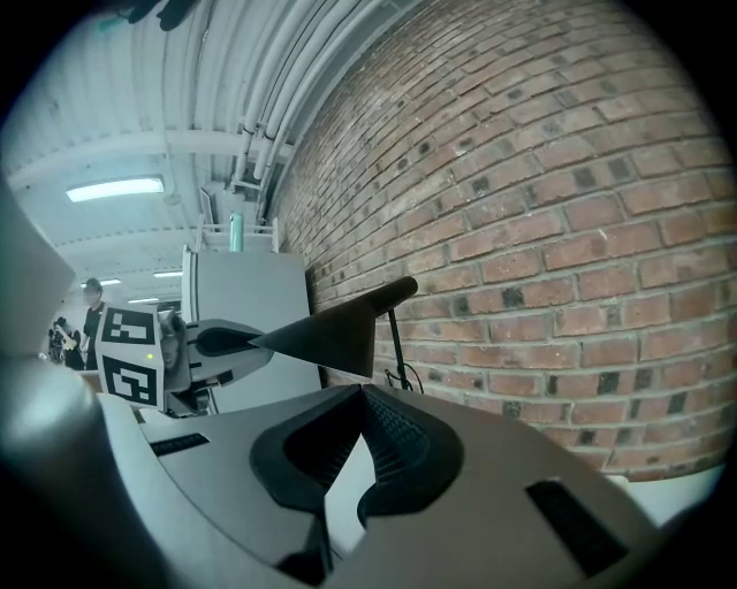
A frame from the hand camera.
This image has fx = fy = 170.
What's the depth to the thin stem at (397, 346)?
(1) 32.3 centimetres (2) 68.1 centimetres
1
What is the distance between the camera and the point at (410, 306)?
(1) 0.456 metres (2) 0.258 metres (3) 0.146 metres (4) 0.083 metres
1
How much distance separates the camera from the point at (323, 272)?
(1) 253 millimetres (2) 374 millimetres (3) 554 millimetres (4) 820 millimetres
4
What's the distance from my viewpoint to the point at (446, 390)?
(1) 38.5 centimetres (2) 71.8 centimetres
1
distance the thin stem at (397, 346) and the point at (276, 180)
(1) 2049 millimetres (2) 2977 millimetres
1
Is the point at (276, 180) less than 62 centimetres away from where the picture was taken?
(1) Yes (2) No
2
